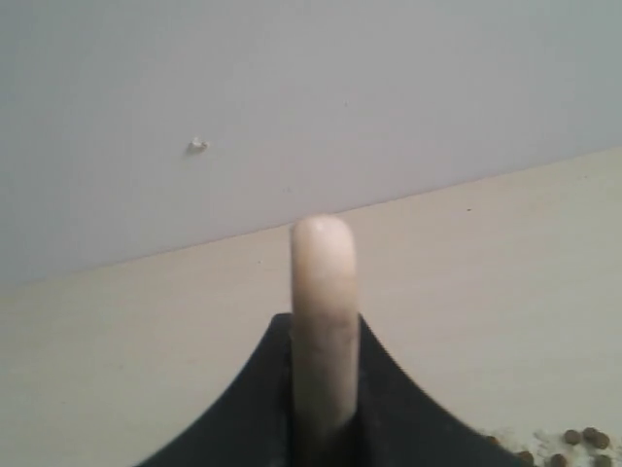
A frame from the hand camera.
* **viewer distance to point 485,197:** 0.51 m
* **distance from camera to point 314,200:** 0.57 m
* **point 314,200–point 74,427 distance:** 0.33 m
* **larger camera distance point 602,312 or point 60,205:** point 60,205
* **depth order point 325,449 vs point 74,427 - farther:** point 74,427
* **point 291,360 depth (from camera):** 0.10 m
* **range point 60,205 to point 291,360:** 0.59 m
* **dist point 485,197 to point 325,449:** 0.47 m
